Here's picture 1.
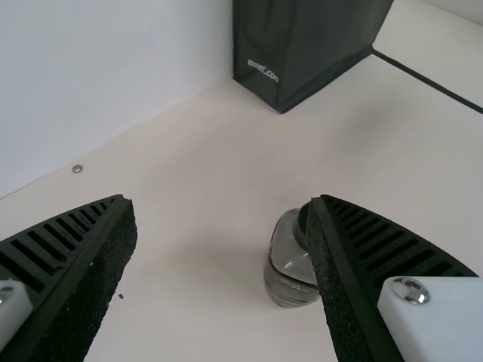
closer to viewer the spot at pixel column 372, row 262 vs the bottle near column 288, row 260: the spot at pixel column 372, row 262
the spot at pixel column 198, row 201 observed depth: 16.2 inches
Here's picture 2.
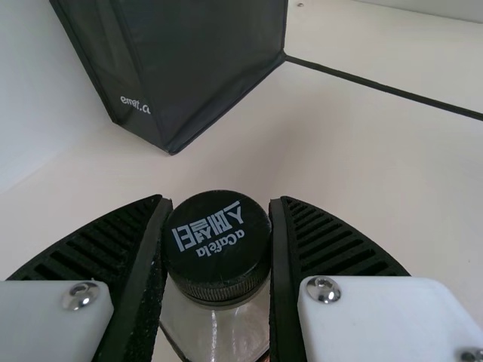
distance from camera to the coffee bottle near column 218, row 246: 4.0 inches
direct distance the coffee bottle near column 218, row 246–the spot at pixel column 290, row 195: 9.5 inches
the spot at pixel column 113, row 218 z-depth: 4.1 inches
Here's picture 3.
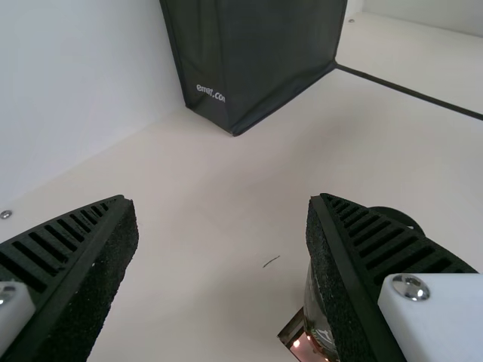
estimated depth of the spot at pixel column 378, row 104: 19.5 inches
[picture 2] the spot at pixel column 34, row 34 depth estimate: 12.6 inches
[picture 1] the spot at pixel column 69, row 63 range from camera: 13.9 inches
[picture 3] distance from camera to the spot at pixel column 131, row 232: 4.6 inches
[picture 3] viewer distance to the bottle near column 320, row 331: 8.5 inches
